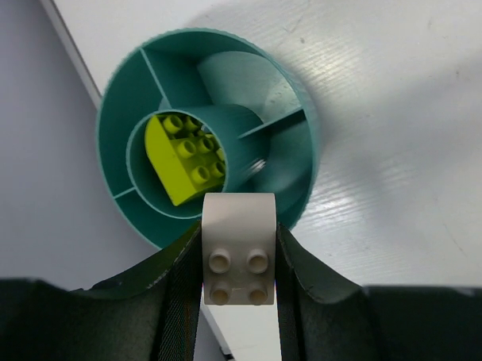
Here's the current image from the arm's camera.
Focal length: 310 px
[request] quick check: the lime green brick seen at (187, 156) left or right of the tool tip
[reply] Left, judging by the image.
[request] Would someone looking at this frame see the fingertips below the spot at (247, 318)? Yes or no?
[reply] No.
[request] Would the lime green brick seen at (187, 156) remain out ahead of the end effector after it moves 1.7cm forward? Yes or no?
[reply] yes
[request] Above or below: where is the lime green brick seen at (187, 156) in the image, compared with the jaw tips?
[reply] The lime green brick seen at (187, 156) appears above the jaw tips in the image.
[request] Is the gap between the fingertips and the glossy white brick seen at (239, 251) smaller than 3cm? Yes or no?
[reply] yes
